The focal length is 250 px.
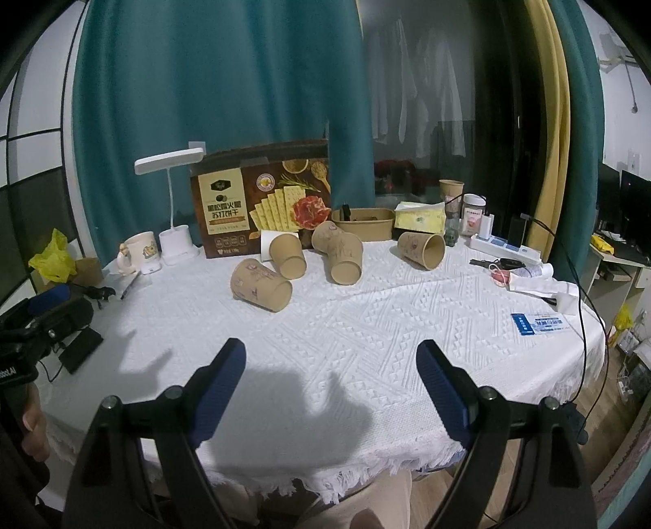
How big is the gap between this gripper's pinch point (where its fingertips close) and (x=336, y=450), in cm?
14.5

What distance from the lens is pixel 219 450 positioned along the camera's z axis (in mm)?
184

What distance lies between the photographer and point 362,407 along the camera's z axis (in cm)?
23.4

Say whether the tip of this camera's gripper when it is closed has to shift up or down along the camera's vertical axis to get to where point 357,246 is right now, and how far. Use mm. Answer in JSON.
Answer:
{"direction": "up", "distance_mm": 84}

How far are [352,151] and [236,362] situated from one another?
59.7 cm

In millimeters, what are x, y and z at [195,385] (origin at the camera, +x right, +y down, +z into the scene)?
(-47, 40, 72)

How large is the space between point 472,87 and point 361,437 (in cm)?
147.9

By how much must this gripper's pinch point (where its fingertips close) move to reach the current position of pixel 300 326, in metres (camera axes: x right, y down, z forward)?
(-0.044, 0.043, 0.225)

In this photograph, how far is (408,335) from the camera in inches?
12.74

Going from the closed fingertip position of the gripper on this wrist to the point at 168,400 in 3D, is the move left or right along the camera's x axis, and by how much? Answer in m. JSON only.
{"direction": "left", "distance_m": 0.055}

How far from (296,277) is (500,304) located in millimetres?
380

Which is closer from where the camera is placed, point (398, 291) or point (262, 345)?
point (262, 345)

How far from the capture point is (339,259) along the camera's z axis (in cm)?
42.8

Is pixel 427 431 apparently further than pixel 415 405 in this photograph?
No

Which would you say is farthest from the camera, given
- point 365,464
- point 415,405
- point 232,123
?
point 232,123

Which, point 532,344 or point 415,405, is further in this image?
point 532,344

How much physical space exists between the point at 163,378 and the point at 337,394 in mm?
231

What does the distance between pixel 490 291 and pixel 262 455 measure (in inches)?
17.14

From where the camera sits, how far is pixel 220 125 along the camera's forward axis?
522 mm

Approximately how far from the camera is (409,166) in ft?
3.430

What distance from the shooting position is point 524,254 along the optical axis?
1.465 ft

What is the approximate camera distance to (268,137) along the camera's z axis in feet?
1.899

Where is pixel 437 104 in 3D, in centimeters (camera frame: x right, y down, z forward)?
(61.1, -95.3, 107.9)

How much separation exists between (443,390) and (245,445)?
0.212m

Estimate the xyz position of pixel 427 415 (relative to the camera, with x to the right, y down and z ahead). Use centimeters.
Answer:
(10.2, 14.8, 21.3)

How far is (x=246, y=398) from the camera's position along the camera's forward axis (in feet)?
0.805

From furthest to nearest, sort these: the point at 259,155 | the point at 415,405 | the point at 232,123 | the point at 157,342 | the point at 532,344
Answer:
the point at 232,123
the point at 259,155
the point at 157,342
the point at 532,344
the point at 415,405
